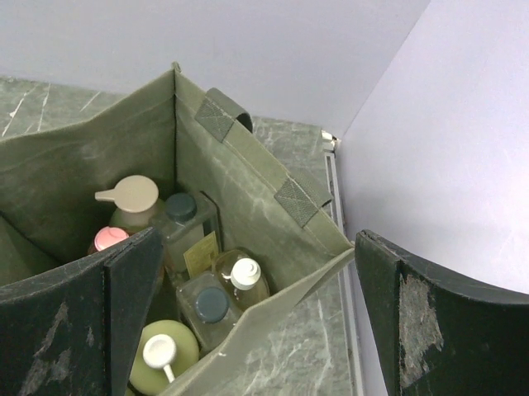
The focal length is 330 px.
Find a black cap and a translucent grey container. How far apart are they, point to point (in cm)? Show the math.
Black cap: pixel (180, 205), depth ≈ 37.4 cm
Translucent grey container: pixel (208, 308), depth ≈ 32.2 cm
Gap in the image plane ≈ 10.9 cm
Depth gap = 37.4 − 32.2 = 5.2 cm
Total distance = √(gap in the image plane² + depth gap²) = √(10.9² + 5.2²) = 12.1 cm
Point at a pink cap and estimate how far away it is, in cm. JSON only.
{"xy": [109, 235], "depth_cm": 31.2}
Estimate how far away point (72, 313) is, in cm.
8.3
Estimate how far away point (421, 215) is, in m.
0.444
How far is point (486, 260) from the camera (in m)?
0.338
